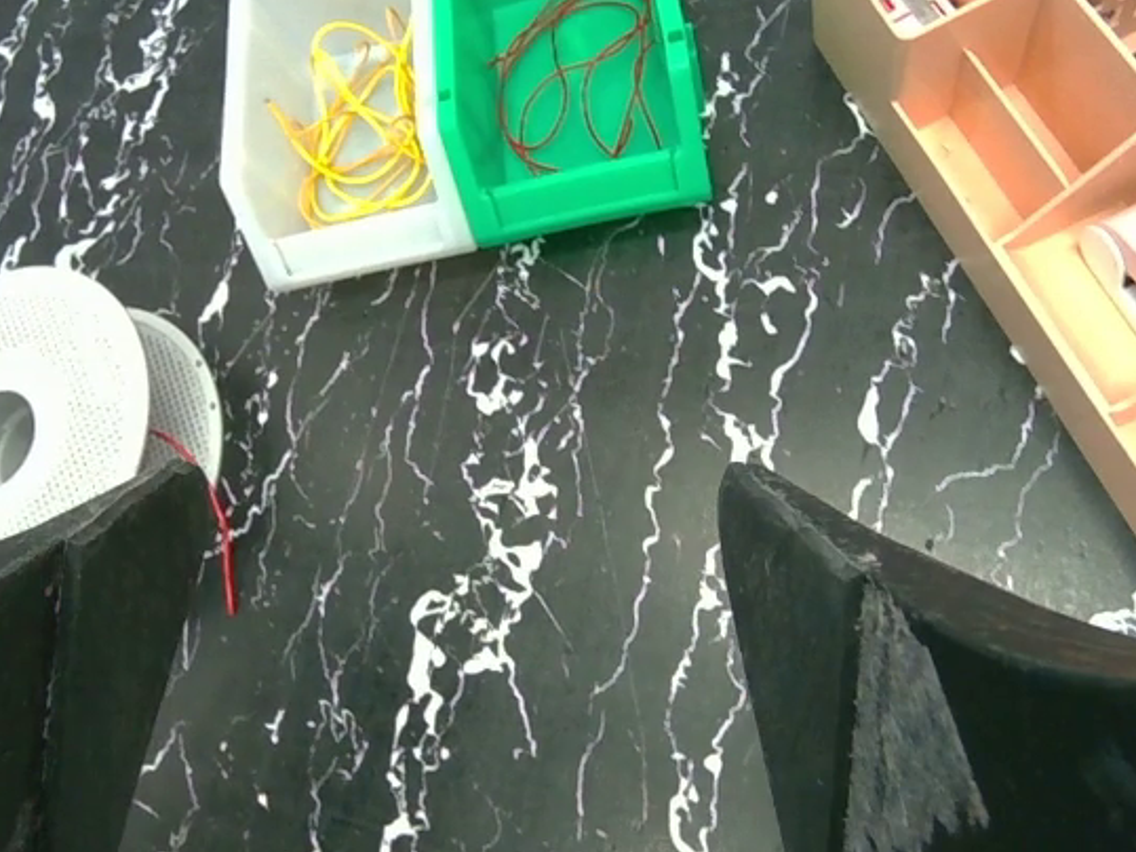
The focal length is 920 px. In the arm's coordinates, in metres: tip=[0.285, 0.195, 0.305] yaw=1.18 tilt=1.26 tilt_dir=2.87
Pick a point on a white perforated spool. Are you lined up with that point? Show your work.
White perforated spool: pixel (28, 338)
Going straight down, the gripper lands at: (703, 630)
Error right in the image: about -0.341 m
Error up in the image: about 0.160 m
Image right, in the arm's axes = (cos(yaw), sin(yaw)) = (cos(1.18), sin(1.18)) = (0.381, 0.925)
Image up, in the arm's axes = (-sin(yaw), cos(yaw)) = (-0.925, 0.381)
Move = error right * image right + error up * image up = -0.341 * (0.381, 0.925) + 0.160 * (-0.925, 0.381) = (-0.278, -0.254) m
New position = tip + move = (0.285, 0.195) + (-0.278, -0.254) = (0.007, -0.059) m
Length of the move = sqrt((-0.278)^2 + (-0.254)^2) = 0.377 m
Lined up (within 0.02 m)? 0.377 >= 0.02, so no
